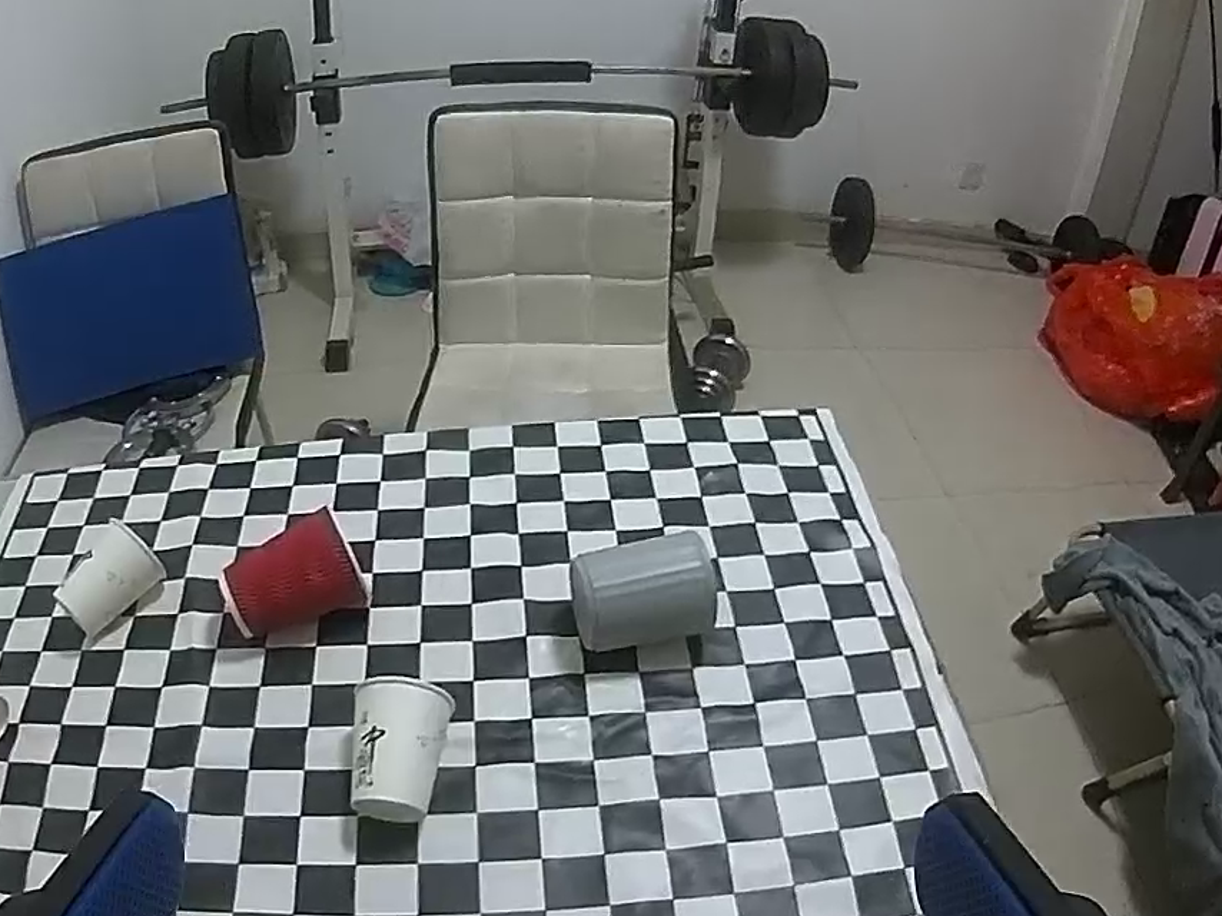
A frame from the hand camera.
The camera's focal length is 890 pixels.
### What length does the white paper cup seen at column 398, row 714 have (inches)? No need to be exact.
4 inches

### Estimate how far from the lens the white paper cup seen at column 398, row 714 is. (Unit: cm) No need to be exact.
61 centimeters

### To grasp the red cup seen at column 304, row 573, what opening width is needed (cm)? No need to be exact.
8 centimeters

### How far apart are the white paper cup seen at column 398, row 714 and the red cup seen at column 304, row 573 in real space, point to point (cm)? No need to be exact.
16 centimeters

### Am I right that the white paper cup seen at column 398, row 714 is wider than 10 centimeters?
no

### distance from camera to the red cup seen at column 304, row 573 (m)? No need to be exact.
0.70 meters

